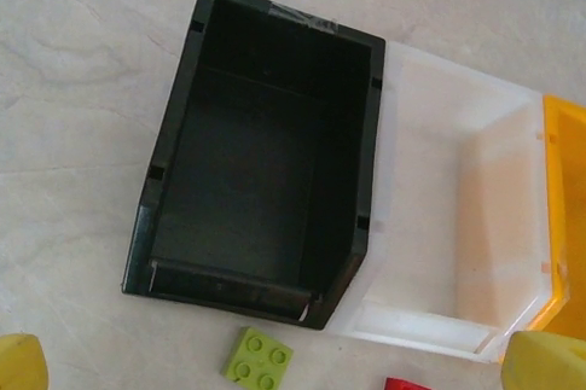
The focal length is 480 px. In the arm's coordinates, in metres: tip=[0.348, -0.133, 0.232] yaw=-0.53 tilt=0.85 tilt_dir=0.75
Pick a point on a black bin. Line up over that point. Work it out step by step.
Black bin: at (253, 188)
Spot straight below the gripper: (161, 355)
Offset right in the image ~ 0.054 m
Offset up in the image ~ 0.108 m
Image right, in the arm's axes = (cos(yaw), sin(yaw)) = (cos(-0.53), sin(-0.53)) = (0.863, -0.506)
Image up, in the arm's axes = (-sin(yaw), cos(yaw)) = (0.506, 0.863)
Move = offset right * image right + offset up * image up = 0.054 * (0.863, -0.506) + 0.108 * (0.506, 0.863) = (0.101, 0.066) m
New position = tip + move = (0.348, -0.133) + (0.101, 0.066) = (0.449, -0.067) m
Length of the move = sqrt(0.101**2 + 0.066**2) = 0.121 m
Already lined up (within 0.02 m)? 0.121 >= 0.02, so no
